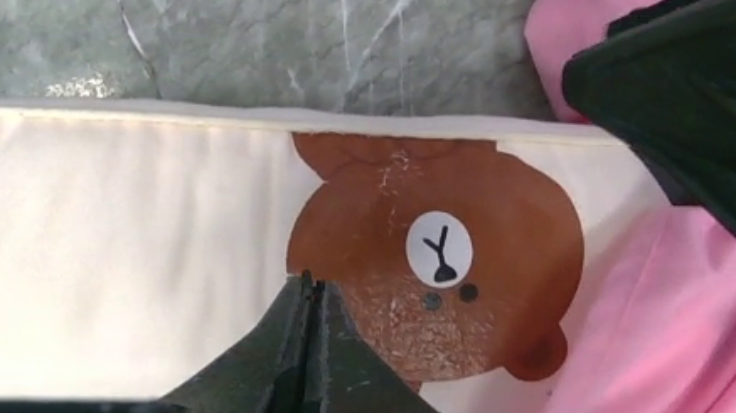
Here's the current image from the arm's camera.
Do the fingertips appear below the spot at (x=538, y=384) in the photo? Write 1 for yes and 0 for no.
0.

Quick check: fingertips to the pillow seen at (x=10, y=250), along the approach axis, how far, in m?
0.034 m.

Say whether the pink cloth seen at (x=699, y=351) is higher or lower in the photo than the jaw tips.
The pink cloth seen at (x=699, y=351) is lower in the photo.

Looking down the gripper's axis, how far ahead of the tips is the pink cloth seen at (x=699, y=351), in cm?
2.5 cm more.

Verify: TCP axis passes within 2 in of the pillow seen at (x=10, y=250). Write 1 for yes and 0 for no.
0

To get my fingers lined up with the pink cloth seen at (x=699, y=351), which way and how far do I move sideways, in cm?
Approximately 12.6 cm to the right.

